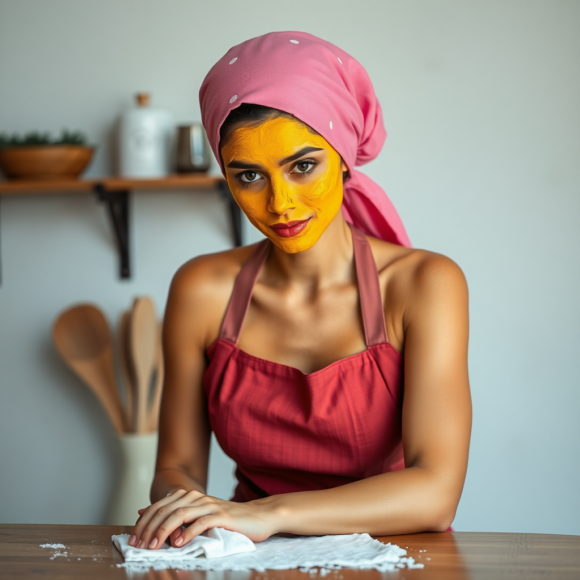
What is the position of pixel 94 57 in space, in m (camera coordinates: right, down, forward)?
(-0.58, -0.69, 2.15)

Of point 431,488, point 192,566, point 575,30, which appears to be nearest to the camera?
point 192,566

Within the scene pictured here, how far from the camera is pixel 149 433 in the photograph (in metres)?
2.01

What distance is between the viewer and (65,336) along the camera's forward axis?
2.13 metres

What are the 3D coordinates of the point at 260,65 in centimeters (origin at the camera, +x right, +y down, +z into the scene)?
(-4, -33, 105)

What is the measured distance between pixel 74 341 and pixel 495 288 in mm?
1218

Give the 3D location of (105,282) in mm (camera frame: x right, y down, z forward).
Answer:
(-561, -21, 2191)

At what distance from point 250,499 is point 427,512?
396mm

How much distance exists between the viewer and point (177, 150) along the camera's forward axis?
6.61 feet

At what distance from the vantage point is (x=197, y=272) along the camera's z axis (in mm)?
1306

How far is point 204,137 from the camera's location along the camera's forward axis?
6.57ft

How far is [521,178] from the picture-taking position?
1.97m

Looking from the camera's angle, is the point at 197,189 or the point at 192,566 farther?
the point at 197,189

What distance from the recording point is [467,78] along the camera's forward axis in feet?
6.46

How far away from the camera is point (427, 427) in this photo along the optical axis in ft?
3.41

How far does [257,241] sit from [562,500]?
1.12 m

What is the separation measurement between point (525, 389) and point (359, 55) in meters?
1.04

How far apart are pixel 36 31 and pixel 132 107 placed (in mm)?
395

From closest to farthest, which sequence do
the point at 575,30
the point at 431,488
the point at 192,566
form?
the point at 192,566
the point at 431,488
the point at 575,30

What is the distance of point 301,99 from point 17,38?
148 cm

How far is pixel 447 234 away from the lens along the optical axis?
6.58 ft

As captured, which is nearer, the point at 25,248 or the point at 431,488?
the point at 431,488
